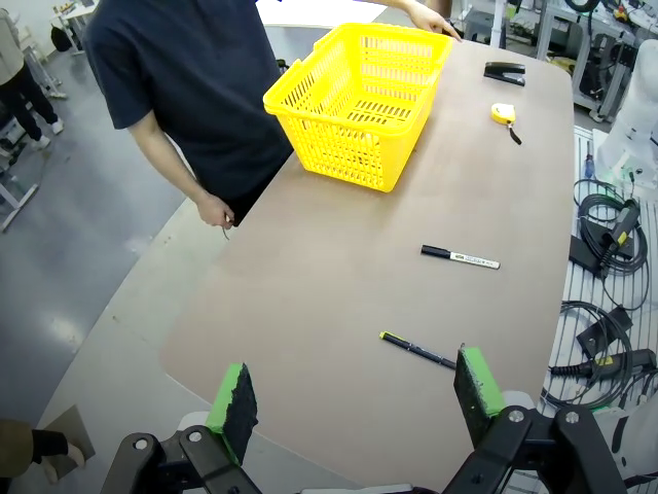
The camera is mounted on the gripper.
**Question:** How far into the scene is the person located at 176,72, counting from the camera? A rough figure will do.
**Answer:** It's roughly 633 millimetres from the lens.

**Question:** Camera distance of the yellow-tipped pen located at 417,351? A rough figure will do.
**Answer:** Roughly 528 millimetres from the viewpoint.

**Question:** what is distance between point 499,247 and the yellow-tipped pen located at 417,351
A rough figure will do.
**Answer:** They're about 243 millimetres apart.

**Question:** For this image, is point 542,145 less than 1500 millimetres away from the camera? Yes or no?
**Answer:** yes

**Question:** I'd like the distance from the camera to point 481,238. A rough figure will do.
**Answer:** 619 millimetres.

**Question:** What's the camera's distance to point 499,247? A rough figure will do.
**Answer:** 606 millimetres or so.

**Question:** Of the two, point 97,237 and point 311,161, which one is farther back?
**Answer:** Point 97,237, I'd say.

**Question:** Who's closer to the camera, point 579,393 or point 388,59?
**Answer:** Point 579,393 is closer to the camera.

